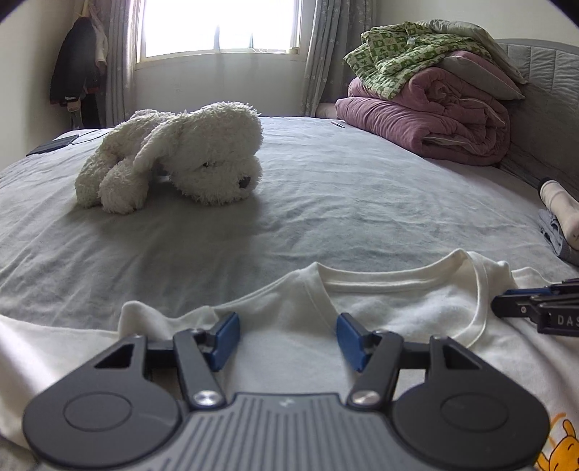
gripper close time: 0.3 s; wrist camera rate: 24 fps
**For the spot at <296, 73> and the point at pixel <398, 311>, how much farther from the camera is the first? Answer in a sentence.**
The difference in camera distance, the spot at <296, 73> minus the point at pixel <398, 311>, is 67.4in.

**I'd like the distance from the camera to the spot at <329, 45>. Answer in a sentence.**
The distance from the camera to the spot at <329, 45> comes out to 64.3in.

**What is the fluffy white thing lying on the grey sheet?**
It is a plush toy that looks like a floppy dog.

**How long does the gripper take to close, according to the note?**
0.3 s

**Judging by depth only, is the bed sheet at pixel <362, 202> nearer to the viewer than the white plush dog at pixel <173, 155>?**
no

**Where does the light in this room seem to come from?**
Mostly from a bright window at the back of the room, which looks washed out.

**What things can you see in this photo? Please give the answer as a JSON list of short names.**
["bed", "white plush toy", "cream cloth", "folded pinkish bedding", "green patterned cloth", "window", "grey curtains", "dark hanging clothing", "headboard", "black gripper"]

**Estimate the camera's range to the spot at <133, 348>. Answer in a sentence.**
The range from the camera to the spot at <133, 348> is 3.3in.

